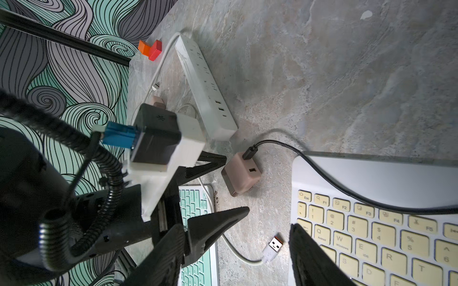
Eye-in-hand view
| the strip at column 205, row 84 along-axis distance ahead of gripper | 20.8 cm |
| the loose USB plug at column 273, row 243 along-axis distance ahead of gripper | 6.4 cm |
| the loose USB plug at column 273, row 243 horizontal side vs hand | right |
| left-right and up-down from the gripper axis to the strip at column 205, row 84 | left 4.7 cm, up 4.9 cm |
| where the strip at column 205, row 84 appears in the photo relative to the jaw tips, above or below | above |
